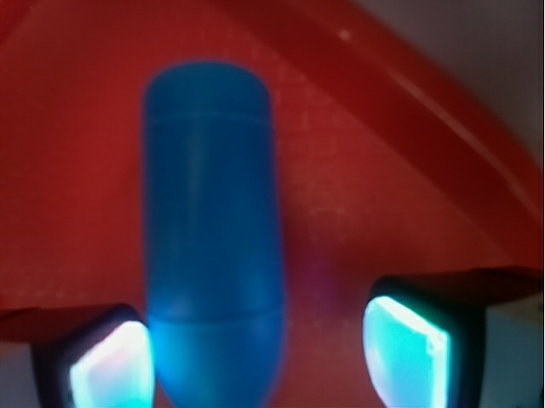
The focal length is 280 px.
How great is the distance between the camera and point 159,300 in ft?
0.227

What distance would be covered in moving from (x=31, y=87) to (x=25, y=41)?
0.074 feet

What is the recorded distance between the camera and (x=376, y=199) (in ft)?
0.310

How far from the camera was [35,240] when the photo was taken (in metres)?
0.099

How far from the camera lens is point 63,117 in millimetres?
101

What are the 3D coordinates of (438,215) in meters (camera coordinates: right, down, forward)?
(0.061, 0.002, 0.093)

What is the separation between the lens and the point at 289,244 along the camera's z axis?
0.095 meters

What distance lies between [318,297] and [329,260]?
0.013 m

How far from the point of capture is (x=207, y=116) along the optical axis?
0.245 feet

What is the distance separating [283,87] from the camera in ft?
0.318

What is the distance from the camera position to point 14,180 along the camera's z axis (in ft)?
0.328

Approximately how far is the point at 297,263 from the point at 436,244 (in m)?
0.048

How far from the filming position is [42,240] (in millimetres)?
99

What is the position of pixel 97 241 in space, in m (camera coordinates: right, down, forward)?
(-0.058, 0.012, 0.098)

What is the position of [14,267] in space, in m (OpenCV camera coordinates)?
(-0.093, 0.023, 0.099)

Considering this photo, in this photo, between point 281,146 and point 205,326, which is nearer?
point 205,326

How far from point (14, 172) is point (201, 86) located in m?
0.084

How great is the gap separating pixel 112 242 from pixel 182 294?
4.5 cm

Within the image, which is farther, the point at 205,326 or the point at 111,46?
the point at 111,46

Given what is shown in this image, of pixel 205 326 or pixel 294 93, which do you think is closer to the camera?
pixel 205 326
